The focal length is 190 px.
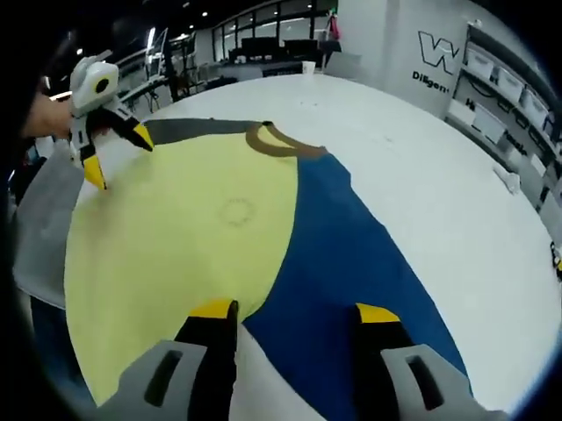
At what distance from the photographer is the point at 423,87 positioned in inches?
54.27

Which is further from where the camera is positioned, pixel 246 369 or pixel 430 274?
pixel 430 274

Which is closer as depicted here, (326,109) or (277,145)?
(277,145)

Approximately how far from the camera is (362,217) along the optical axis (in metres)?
0.17

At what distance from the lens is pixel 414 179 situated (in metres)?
0.22

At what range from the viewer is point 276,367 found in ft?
0.31

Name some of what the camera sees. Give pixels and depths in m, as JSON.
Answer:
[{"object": "white desk", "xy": [421, 149], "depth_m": 0.288}]

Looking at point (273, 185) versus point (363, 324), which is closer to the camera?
point (363, 324)

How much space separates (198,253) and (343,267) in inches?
4.87

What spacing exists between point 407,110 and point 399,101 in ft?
0.50

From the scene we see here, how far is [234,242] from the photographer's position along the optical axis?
153mm

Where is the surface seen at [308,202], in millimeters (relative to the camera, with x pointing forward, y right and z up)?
(179, 17, 17)

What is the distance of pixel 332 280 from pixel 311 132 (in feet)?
0.80

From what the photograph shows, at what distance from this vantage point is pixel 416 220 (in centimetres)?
17.4

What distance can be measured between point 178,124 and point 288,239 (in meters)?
0.40

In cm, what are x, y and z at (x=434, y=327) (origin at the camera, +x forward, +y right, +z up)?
(10.3, 12.2, -9.2)

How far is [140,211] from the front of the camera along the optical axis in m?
0.17

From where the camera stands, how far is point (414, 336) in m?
0.10
